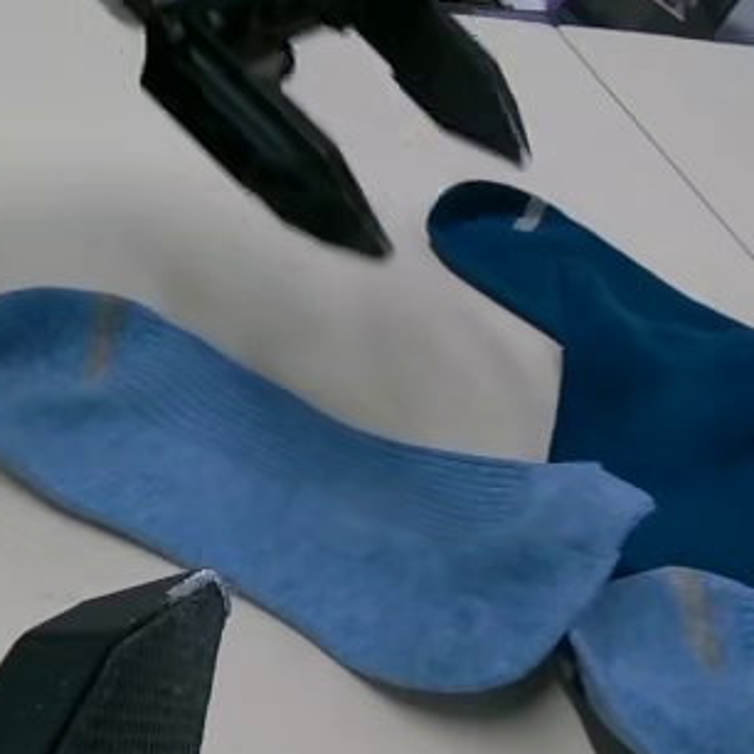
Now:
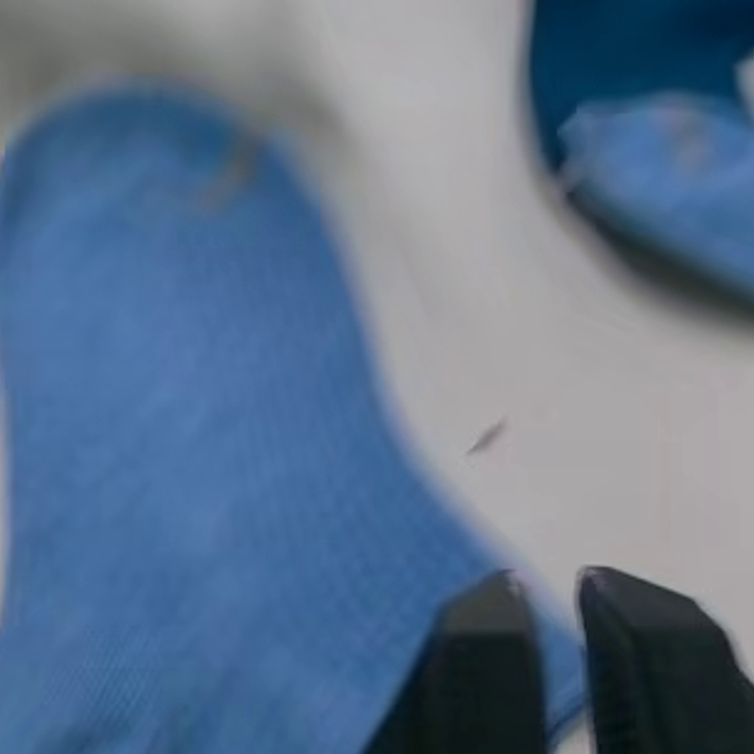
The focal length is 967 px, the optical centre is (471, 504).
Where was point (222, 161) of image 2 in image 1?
hidden
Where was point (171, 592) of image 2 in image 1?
out of view
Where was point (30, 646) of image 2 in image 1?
out of view
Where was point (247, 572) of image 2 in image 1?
out of view
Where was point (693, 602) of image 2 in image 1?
on the gripper
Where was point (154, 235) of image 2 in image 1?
hidden
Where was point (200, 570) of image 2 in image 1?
out of view
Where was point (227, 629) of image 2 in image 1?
out of view
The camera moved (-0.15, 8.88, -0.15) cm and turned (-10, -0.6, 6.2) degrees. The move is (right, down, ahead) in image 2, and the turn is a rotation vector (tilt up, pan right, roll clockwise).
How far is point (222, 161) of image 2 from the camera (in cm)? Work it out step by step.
Match in image 1: hidden, so can't triangulate
Depth by eye ≈ 24.4 cm
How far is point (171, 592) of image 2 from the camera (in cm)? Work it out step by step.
Match in image 1: out of view, so can't triangulate
Depth by eye ≈ 16.3 cm
